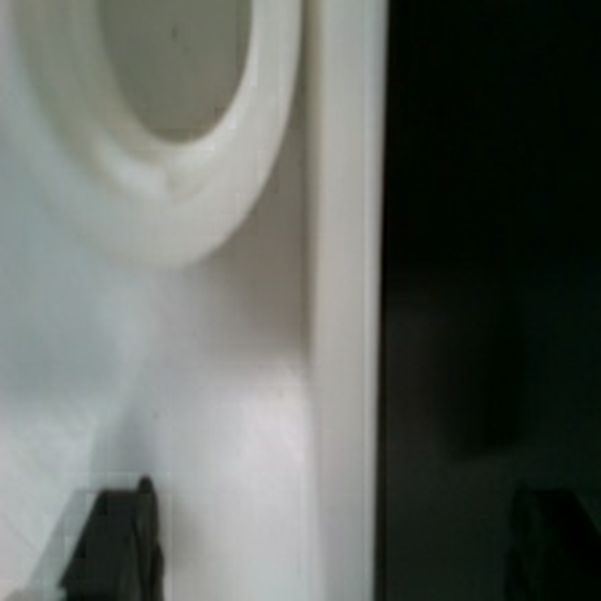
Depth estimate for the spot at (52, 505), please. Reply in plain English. The spot at (52, 505) has a depth from the camera of 8.1 centimeters.
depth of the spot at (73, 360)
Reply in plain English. Measured from the camera, the spot at (73, 360) is 7.5 centimeters away.
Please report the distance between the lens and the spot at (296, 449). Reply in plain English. The camera sees the spot at (296, 449) at a depth of 8.3 centimeters.
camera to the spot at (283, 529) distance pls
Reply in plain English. Seen from the camera, the spot at (283, 529) lies at a depth of 8.6 centimeters.
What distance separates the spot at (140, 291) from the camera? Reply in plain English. The camera is separated from the spot at (140, 291) by 7.4 centimeters.
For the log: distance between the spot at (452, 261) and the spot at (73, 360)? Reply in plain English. A straight line from the spot at (452, 261) to the spot at (73, 360) would be 7.0 centimeters long.
